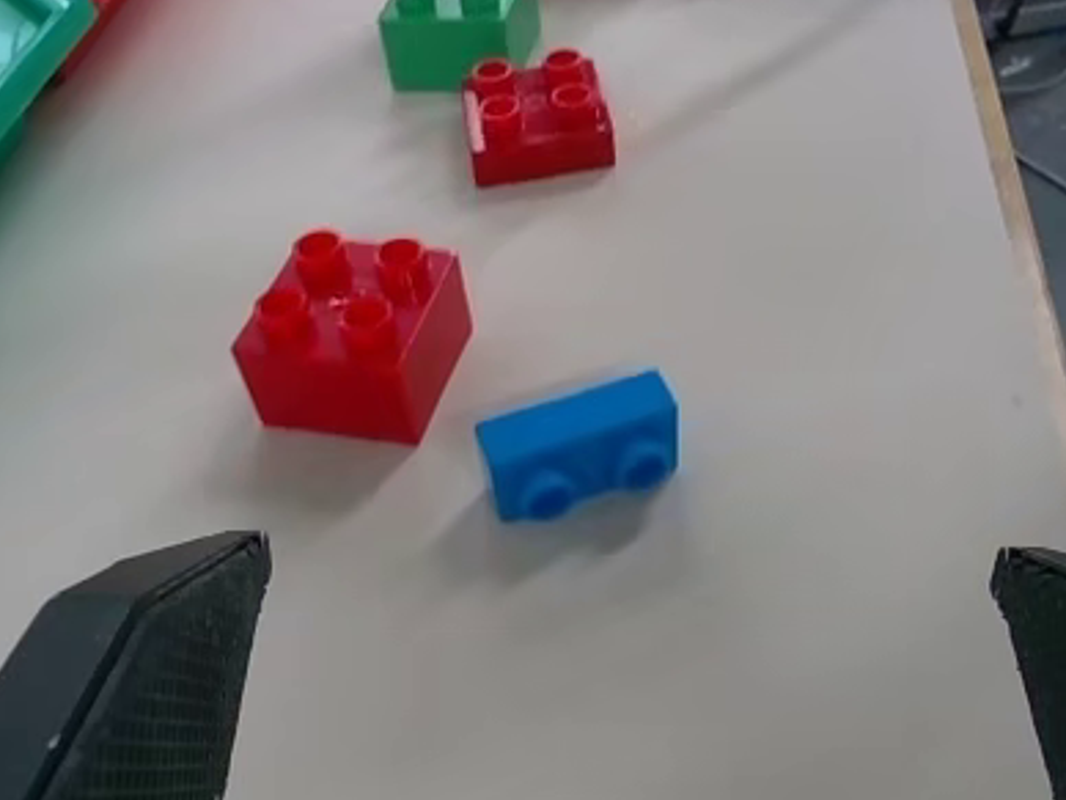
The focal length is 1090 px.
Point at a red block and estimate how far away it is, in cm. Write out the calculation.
Location: (350, 350)
Edges: (248, 321), (461, 349)
Apparent span = √((461 - 248)² + (349 - 321)²) = 215 px
Physical span ≈ 3.9 cm
Depth = focal length · physical span / apparent span = 1090 · 3.9 / 215 = 19.8 cm
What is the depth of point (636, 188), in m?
0.232
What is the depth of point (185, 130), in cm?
27.1
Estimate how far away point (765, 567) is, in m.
0.166
